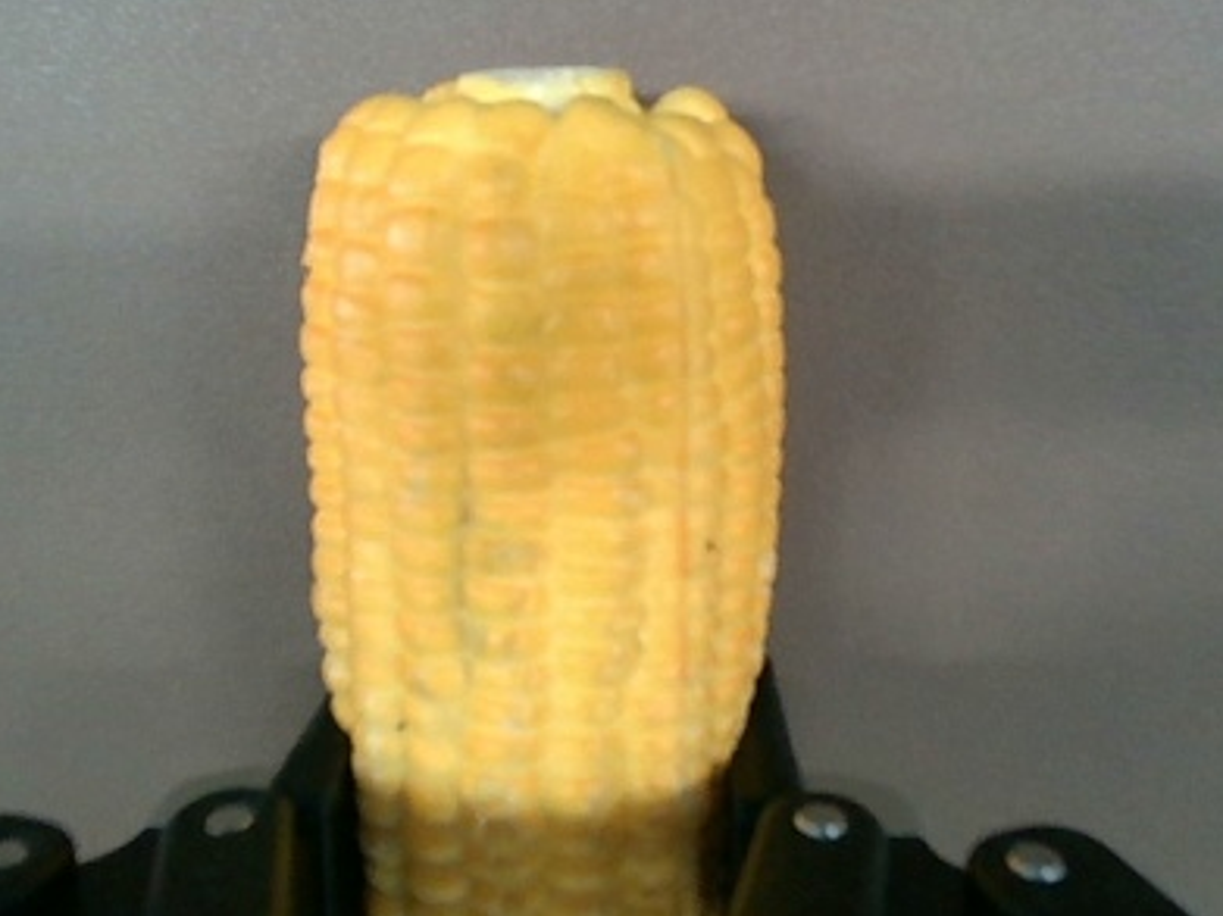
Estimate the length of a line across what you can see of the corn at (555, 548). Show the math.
True size ≈ 4.9 cm
Edge pixels: (314, 548), (774, 548)
Apparent size = 774 − 314 = 460 px
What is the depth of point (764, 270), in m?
0.129
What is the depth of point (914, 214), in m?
0.152
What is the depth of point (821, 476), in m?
0.158
